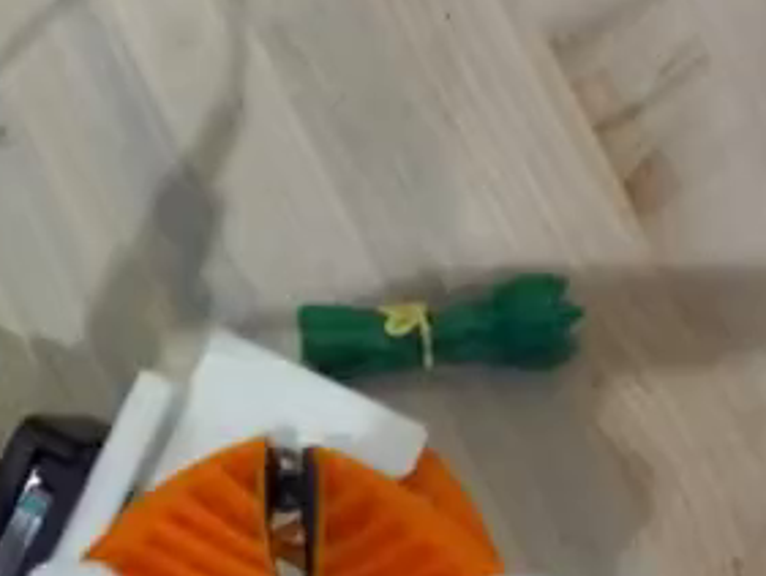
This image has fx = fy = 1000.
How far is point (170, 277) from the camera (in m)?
0.391
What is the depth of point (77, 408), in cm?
40.4
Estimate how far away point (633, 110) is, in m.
0.354
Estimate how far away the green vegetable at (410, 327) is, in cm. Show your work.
Actual size ≈ 9.8 cm
Edges: (298, 333), (581, 318)
Size in the image = sqrt((581 - 298)^2 + (333 - 318)^2) = 283 px
Distance from the camera = focal length * actual size / size in the image = 1000 * 9.8 / 283 = 34.6 cm
